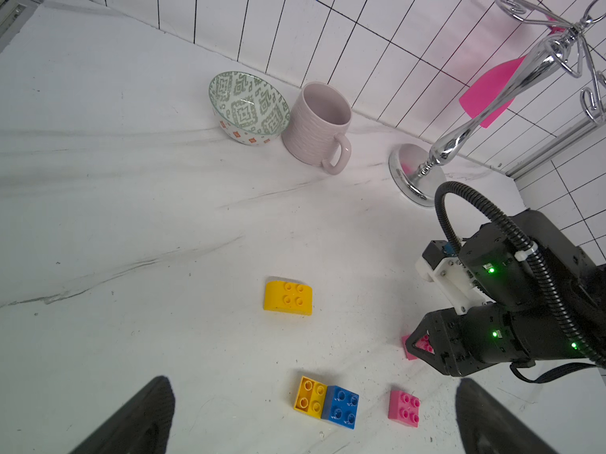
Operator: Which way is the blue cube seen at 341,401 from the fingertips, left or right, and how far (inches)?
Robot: right: 1.0 inches
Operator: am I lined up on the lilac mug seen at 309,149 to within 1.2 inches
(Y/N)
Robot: Y
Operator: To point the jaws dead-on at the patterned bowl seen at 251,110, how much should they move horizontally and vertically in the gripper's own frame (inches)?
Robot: left: 4.0 inches; up: 2.7 inches
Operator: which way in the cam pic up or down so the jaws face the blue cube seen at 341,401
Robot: down
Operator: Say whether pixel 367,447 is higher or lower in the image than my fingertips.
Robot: lower
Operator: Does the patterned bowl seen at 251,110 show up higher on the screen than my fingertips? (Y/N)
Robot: Y
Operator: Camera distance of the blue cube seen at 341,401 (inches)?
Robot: around 11.1 inches
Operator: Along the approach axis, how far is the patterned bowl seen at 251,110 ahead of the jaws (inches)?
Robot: around 15.7 inches
